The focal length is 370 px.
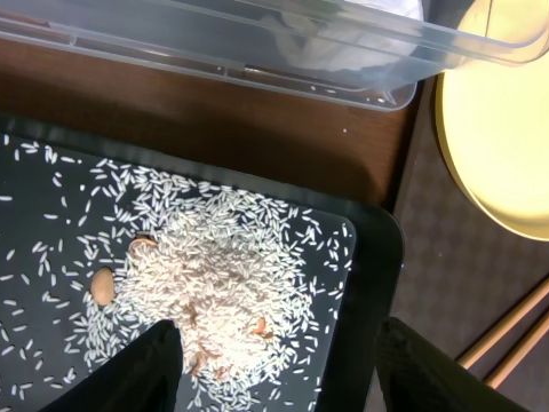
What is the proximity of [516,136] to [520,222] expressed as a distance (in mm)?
62

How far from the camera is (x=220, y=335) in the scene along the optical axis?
0.222 m

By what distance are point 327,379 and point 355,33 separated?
0.207 m

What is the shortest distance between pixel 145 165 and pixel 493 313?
262 mm

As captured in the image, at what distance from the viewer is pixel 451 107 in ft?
0.799

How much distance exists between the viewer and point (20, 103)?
0.638 ft

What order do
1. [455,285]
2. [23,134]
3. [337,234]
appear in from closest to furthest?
[23,134]
[337,234]
[455,285]

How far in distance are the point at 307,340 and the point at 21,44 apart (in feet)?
0.771

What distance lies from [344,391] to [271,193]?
135 millimetres

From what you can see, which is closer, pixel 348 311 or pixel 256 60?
pixel 256 60

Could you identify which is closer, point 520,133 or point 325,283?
point 325,283

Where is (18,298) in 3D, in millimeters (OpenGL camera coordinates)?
(-139, -50, -200)

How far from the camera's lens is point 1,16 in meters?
0.188

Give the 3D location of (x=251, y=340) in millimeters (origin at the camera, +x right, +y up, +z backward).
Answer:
(-14, -82, -227)

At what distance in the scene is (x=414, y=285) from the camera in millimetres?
254

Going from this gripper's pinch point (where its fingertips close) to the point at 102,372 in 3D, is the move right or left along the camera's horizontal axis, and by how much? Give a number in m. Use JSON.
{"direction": "left", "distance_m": 0.032}

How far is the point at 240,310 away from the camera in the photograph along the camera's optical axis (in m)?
0.224

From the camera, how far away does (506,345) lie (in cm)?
27.5

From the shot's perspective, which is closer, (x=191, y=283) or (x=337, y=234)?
(x=191, y=283)

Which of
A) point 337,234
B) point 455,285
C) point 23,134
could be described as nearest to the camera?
point 23,134

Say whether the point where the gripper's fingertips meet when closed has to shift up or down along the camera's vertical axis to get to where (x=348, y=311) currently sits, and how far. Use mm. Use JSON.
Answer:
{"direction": "down", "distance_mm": 35}

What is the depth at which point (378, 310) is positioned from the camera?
0.226 m

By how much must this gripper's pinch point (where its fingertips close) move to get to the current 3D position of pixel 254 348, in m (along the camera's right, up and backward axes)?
(-0.011, -0.054, -0.134)

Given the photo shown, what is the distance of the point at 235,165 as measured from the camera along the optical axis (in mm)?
223

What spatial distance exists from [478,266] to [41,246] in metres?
0.281

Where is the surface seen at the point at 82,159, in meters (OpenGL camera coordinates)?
(-0.105, 0.025, -0.203)

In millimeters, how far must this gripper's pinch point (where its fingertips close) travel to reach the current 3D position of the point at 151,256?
136
